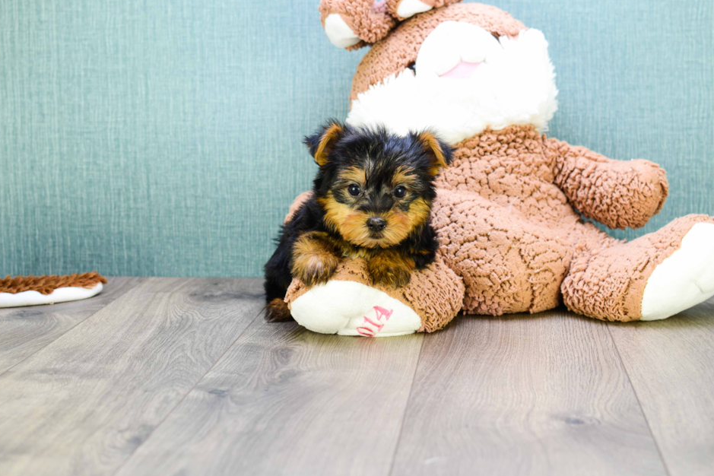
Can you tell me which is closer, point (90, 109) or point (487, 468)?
point (487, 468)

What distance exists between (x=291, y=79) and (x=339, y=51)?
0.26 metres

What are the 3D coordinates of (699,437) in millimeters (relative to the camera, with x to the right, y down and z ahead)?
(739, 431, 1308)

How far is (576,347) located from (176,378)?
122 centimetres

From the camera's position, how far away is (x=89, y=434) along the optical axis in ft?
4.43

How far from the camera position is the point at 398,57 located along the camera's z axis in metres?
2.38

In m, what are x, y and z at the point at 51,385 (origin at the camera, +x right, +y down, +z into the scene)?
(-0.82, 0.40, 1.64)

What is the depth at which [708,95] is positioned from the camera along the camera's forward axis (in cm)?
274

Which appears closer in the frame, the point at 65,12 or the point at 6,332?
the point at 6,332

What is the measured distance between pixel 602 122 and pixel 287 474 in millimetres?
2271

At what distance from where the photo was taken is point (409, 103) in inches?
90.0

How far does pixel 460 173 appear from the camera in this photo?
2.40 meters

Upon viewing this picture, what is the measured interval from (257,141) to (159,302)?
0.89m

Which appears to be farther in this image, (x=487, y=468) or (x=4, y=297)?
(x=4, y=297)

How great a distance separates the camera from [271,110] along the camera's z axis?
2.90 meters

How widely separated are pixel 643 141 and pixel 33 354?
262 cm

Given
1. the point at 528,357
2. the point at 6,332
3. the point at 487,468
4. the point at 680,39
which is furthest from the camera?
the point at 680,39

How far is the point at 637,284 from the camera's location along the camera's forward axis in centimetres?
209

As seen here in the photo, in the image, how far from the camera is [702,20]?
2.70m

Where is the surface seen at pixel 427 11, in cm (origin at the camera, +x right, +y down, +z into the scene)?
(28, -90, 241)

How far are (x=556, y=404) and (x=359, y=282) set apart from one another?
2.30ft

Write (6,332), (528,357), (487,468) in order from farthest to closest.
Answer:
(6,332) → (528,357) → (487,468)

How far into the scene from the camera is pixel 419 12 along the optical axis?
2410mm
